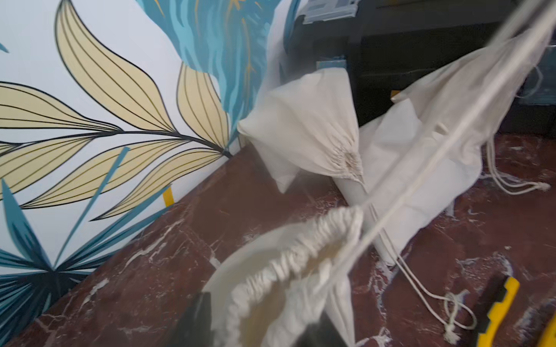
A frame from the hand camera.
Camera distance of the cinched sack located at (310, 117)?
0.355 metres.
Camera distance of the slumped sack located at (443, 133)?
0.348 metres.
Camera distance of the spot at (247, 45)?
0.472 metres.
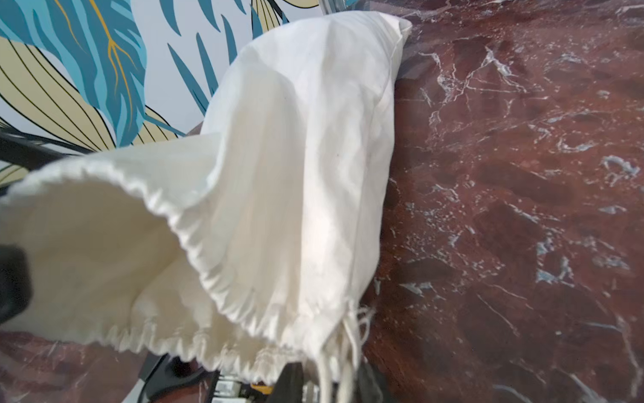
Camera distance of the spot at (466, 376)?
0.123 metres.
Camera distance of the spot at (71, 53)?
0.384 metres.
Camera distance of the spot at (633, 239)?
0.131 metres.
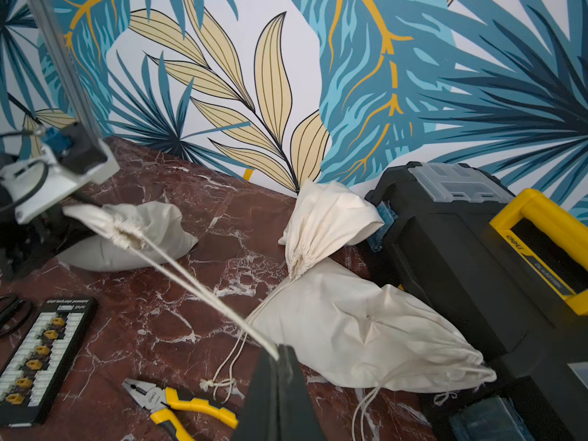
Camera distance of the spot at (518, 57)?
0.384 metres.
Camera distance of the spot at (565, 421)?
0.201 metres.
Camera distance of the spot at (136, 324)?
0.355 metres.
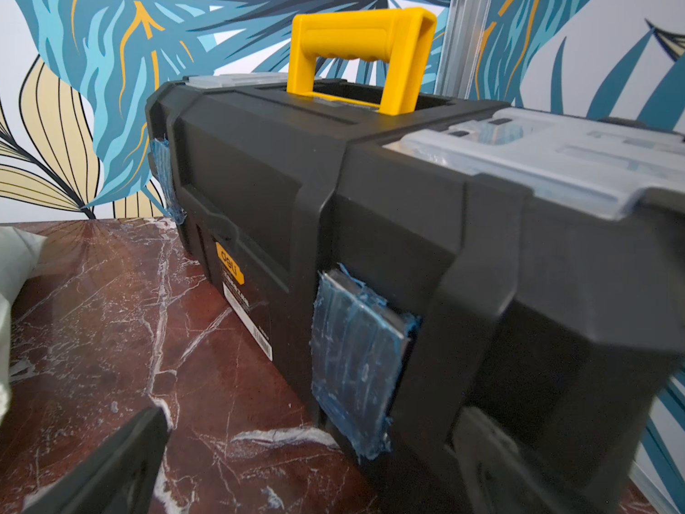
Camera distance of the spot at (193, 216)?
0.262 metres.
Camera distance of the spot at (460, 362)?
0.095 metres.
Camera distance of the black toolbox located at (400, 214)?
0.111 metres.
